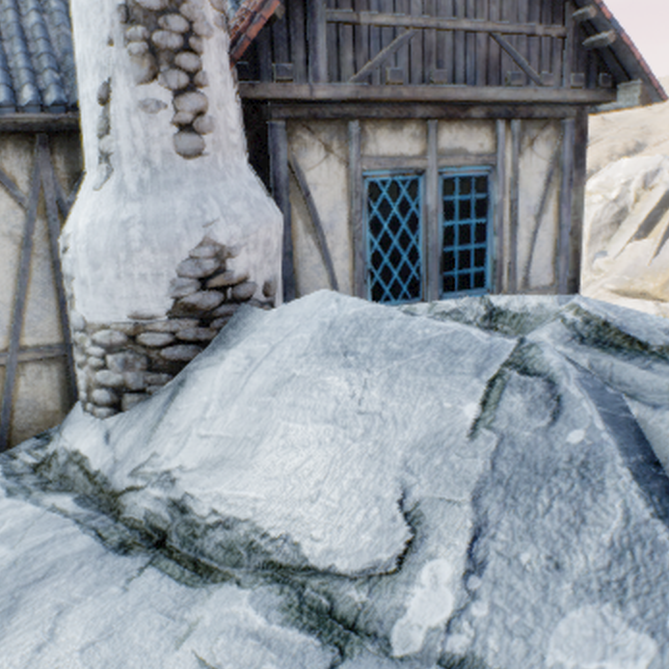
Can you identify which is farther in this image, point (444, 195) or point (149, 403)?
point (444, 195)

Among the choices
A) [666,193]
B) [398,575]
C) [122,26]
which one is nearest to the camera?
[398,575]

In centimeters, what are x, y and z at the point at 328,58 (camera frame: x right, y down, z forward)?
(-8, -231, 522)

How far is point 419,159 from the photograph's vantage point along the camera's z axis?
19.7 feet

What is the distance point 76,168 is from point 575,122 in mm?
5211

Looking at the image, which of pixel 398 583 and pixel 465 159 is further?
pixel 465 159

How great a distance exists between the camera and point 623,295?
29.6 m

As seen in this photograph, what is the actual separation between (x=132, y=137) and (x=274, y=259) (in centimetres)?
135

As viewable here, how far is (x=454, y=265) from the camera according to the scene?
648 cm

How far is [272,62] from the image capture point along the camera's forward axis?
498 centimetres

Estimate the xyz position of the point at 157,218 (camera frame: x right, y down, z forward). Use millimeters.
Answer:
(-1224, -789, 4109)

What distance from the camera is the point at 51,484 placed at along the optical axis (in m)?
4.39

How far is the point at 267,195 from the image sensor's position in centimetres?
477

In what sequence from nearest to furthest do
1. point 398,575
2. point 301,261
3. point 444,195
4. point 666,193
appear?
point 398,575
point 301,261
point 444,195
point 666,193

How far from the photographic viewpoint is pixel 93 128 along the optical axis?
14.0 ft

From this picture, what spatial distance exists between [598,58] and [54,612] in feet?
22.9

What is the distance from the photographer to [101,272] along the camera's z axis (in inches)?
163

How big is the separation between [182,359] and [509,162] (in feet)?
13.7

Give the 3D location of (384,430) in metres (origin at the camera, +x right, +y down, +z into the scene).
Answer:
(0.23, 0.47, 3.02)

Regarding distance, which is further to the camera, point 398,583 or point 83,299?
point 83,299

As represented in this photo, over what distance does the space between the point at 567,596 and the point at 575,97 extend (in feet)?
18.7

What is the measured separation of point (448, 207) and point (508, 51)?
154 centimetres

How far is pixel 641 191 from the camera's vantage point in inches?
1299
